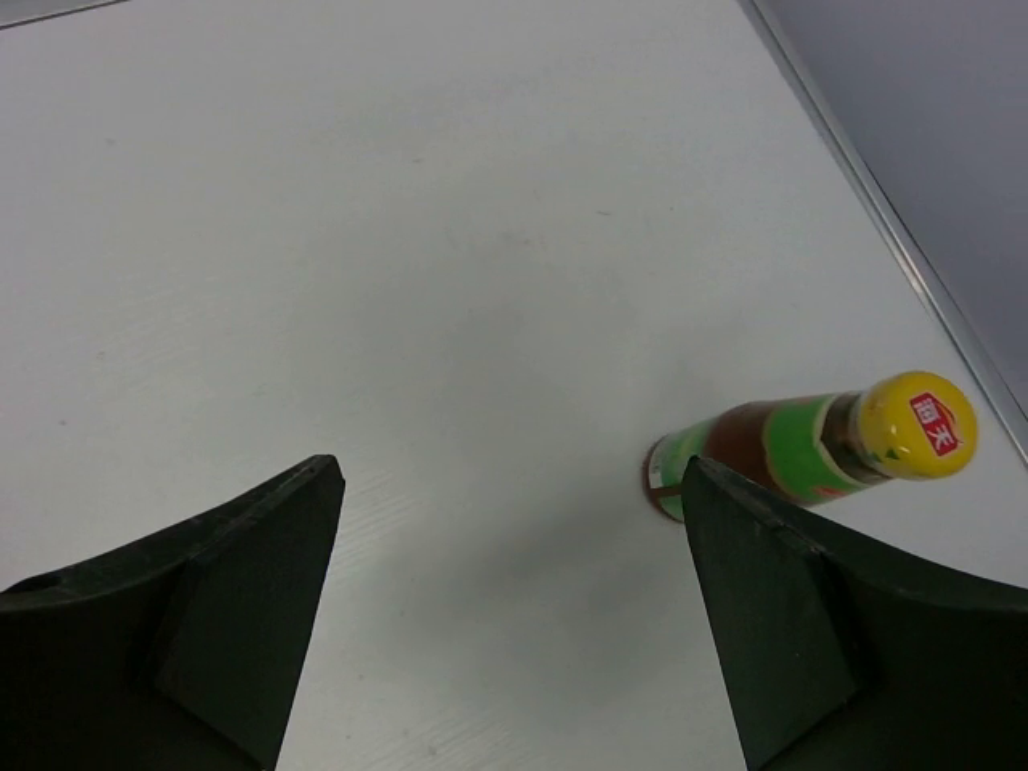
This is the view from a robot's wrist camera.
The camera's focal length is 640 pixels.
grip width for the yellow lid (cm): 3.4
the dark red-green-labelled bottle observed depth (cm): 21.4
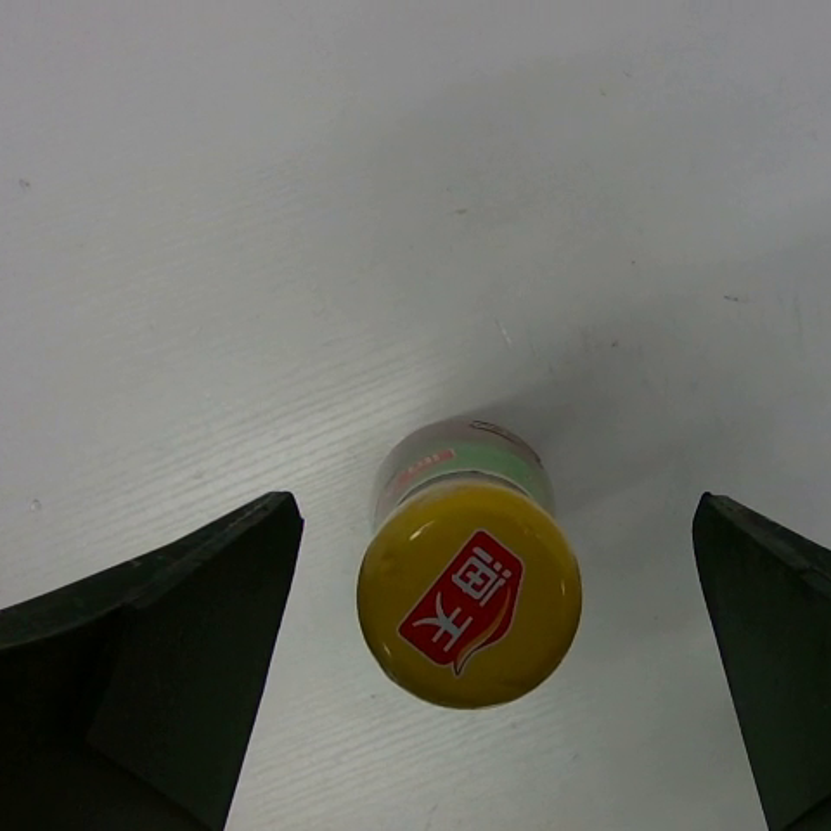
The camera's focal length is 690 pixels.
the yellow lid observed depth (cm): 9.6
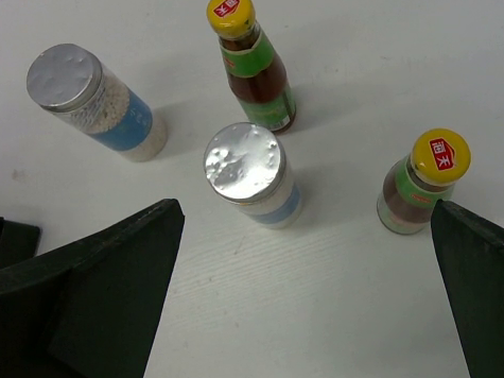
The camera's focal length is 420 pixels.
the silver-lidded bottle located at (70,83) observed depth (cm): 32.6
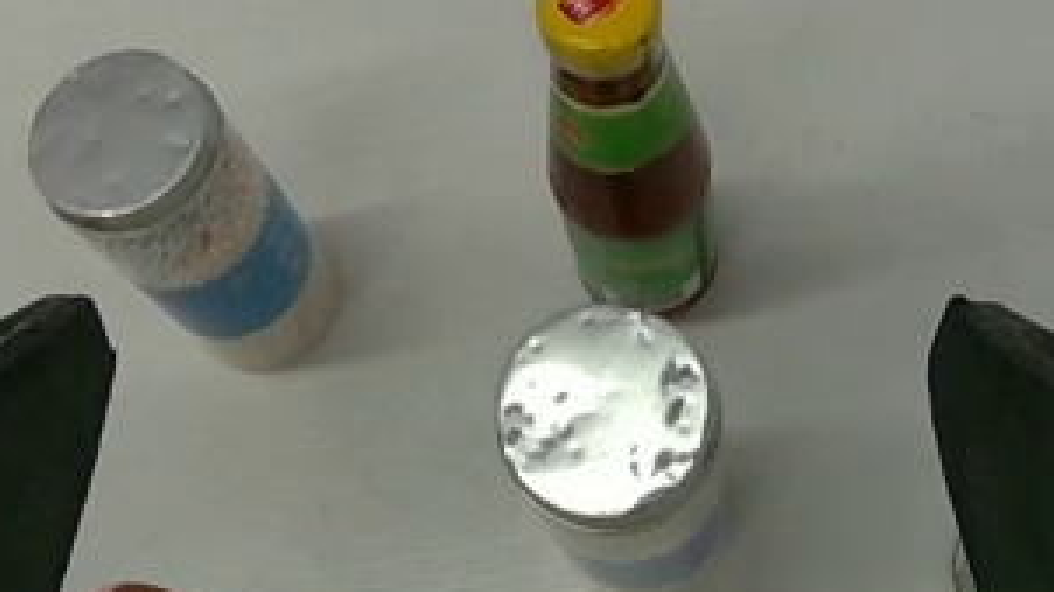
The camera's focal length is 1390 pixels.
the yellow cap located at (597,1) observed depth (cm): 35.9
